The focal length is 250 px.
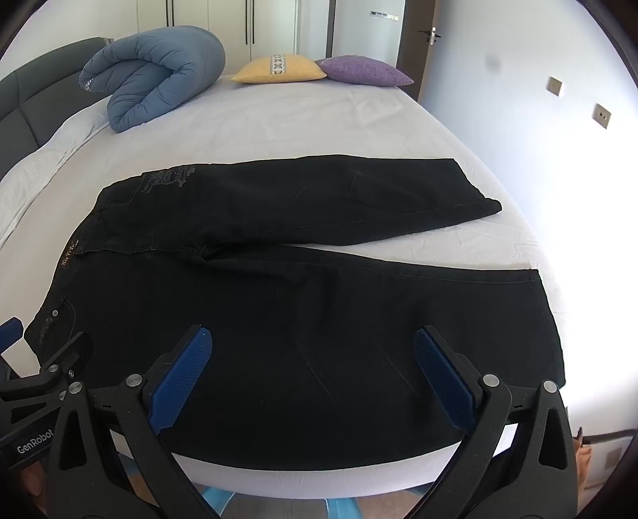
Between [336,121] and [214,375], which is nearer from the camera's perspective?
[214,375]

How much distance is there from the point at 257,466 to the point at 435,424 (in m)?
0.197

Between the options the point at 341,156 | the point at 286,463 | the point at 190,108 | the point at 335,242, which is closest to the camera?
the point at 286,463

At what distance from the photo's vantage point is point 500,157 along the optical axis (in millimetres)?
1160

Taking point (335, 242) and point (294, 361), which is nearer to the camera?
point (294, 361)

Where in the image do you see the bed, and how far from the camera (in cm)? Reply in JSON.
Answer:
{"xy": [278, 119], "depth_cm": 60.5}

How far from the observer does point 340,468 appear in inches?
7.36

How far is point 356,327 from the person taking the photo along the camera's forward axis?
27.1cm

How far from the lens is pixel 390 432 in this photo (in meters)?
0.205

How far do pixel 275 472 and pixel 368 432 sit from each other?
0.356 ft

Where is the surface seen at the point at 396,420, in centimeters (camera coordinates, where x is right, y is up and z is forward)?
(8.4, -16.4, 21.3)

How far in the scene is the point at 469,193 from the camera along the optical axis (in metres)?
0.444

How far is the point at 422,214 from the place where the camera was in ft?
1.281

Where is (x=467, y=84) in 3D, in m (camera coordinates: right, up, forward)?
(1.173, 1.424, 1.212)

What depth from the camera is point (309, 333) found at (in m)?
0.265

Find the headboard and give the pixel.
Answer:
(36, 92)

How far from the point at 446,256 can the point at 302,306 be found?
0.805 feet

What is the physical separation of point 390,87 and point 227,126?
87.4 cm

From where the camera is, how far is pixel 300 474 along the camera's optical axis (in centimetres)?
18.4
